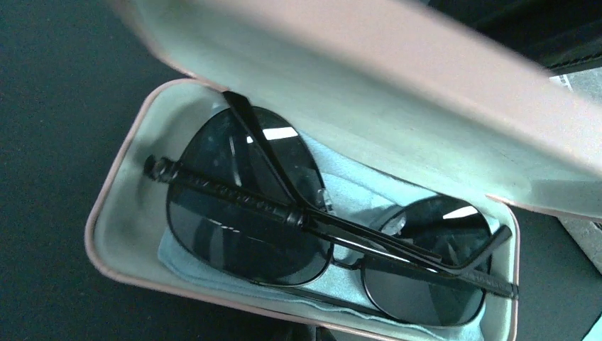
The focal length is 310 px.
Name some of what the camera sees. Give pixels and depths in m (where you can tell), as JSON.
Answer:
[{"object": "open pink case", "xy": [113, 213]}, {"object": "sunglasses", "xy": [248, 234], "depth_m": 0.094}]

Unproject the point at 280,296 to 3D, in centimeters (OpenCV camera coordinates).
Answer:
(-0.8, 4.1, 10.1)

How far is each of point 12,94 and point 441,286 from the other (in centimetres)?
16.5

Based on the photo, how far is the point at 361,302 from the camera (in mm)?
110

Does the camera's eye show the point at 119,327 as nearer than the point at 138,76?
Yes

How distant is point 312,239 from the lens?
9.8cm

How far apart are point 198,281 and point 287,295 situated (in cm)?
3.0

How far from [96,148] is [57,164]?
12 millimetres

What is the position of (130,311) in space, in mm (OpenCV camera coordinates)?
(-56, 44, 98)

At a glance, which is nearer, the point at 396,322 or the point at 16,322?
the point at 16,322

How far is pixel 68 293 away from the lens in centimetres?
9.4

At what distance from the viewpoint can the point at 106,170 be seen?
0.348 ft

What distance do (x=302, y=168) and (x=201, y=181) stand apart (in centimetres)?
3.1

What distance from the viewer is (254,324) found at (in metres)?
0.11

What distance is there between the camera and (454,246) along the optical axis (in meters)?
0.12

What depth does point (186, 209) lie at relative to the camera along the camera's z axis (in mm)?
91

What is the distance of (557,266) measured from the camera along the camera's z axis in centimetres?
16.4
